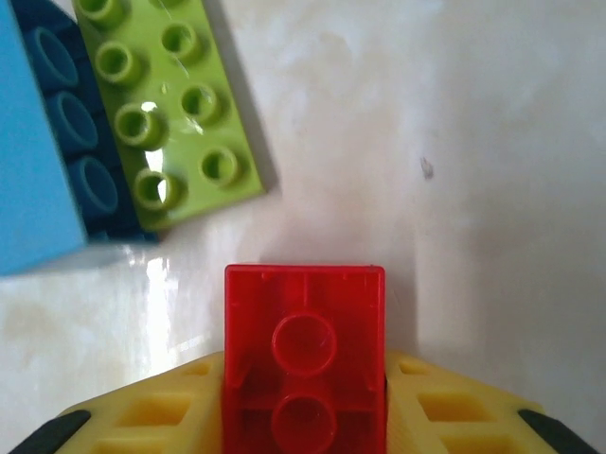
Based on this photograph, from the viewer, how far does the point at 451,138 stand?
97 millimetres

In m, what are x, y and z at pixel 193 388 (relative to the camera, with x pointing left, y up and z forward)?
(0.021, -0.030, 0.072)

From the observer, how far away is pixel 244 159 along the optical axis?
0.090m

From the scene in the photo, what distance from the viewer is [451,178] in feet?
0.318

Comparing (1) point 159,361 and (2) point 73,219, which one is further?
(1) point 159,361

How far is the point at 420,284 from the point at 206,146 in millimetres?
64

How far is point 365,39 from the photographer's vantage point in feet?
0.325

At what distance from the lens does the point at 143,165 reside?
9.1cm

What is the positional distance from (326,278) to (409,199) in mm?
34

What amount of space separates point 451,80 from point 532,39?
24 mm

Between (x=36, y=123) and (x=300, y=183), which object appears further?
(x=300, y=183)

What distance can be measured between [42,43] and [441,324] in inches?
4.46

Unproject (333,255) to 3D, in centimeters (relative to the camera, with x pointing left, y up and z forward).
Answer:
(-0.8, -0.6, 9.7)

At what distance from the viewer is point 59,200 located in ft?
0.228

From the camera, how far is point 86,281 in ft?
0.325

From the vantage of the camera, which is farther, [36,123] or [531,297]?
[531,297]

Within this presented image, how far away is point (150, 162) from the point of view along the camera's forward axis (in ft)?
0.298

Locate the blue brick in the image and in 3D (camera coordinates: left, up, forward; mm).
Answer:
(43,143), at (50, 17, 70)
